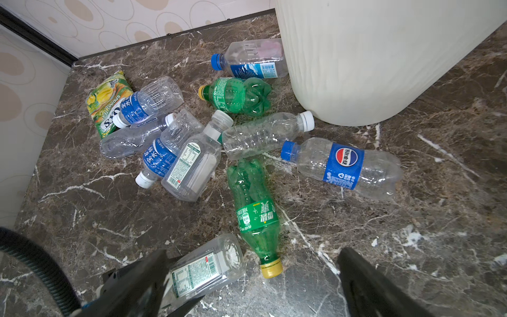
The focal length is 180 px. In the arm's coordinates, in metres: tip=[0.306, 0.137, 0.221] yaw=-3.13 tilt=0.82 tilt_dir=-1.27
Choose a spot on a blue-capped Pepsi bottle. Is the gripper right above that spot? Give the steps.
Blue-capped Pepsi bottle: at (365, 171)
Spot straight below the gripper: (290, 230)
Offset right in the picture ≈ 0.105 m
Offset up in the picture ≈ 0.072 m
Picture right, in the arm's axes = (cos(yaw), sin(yaw)) = (cos(-3.13), sin(-3.13)) = (-1.000, -0.012)
Picture up, in the arm's axes = (-sin(yaw), cos(yaw)) = (0.012, -1.000)
Move = offset right * picture right + offset up * picture up = 0.105 * (-1.000, -0.012) + 0.072 * (0.012, -1.000) = (-0.104, -0.073) m
New position = tip + move = (0.306, 0.137) + (-0.104, -0.073) = (0.202, 0.064) m
Distance to move = sqrt((-0.104)^2 + (-0.073)^2) = 0.127 m
Lined up (within 0.02 m)? 0.127 >= 0.02, so no
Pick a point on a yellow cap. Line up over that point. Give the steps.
Yellow cap: at (272, 269)
Spot straight below the gripper: (290, 230)
Offset right in the picture ≈ -0.023 m
Offset up in the picture ≈ -0.043 m
Picture right, in the arm's axes = (cos(yaw), sin(yaw)) = (cos(-3.13), sin(-3.13)) = (-1.000, -0.012)
Picture up, in the arm's axes = (-sin(yaw), cos(yaw)) = (0.012, -1.000)
Move = offset right * picture right + offset up * picture up = -0.023 * (-1.000, -0.012) + (-0.043) * (0.012, -1.000) = (0.022, 0.043) m
New position = tip + move = (0.306, 0.137) + (0.022, 0.043) = (0.328, 0.180) m
Distance to move = sqrt(0.022^2 + 0.043^2) = 0.048 m
Already lined up (within 0.02 m)? 0.048 >= 0.02, so no
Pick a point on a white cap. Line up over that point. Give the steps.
White cap: at (309, 122)
Spot straight below the gripper: (290, 230)
Offset right in the picture ≈ 0.045 m
Offset up in the picture ≈ 0.158 m
Picture right, in the arm's axes = (cos(yaw), sin(yaw)) = (cos(-3.13), sin(-3.13)) = (-1.000, -0.012)
Picture up, in the arm's axes = (-sin(yaw), cos(yaw)) = (0.012, -1.000)
Move = offset right * picture right + offset up * picture up = 0.045 * (-1.000, -0.012) + 0.158 * (0.012, -1.000) = (-0.043, -0.159) m
New position = tip + move = (0.306, 0.137) + (-0.043, -0.159) = (0.263, -0.022) m
Distance to move = sqrt((-0.043)^2 + (-0.159)^2) = 0.165 m
Already lined up (within 0.02 m)? 0.165 >= 0.02, so no
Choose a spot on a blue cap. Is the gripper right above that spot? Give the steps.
Blue cap: at (289, 144)
Spot straight below the gripper: (290, 230)
Offset right in the picture ≈ 0.011 m
Offset up in the picture ≈ 0.123 m
Picture right, in the arm's axes = (cos(yaw), sin(yaw)) = (cos(-3.13), sin(-3.13)) = (-1.000, -0.012)
Picture up, in the arm's axes = (-sin(yaw), cos(yaw)) = (0.012, -1.000)
Move = offset right * picture right + offset up * picture up = 0.011 * (-1.000, -0.012) + 0.123 * (0.012, -1.000) = (-0.010, -0.123) m
New position = tip + move = (0.306, 0.137) + (-0.010, -0.123) = (0.296, 0.014) m
Distance to move = sqrt((-0.010)^2 + (-0.123)^2) = 0.123 m
Lined up (within 0.02 m)? 0.123 >= 0.02, so no
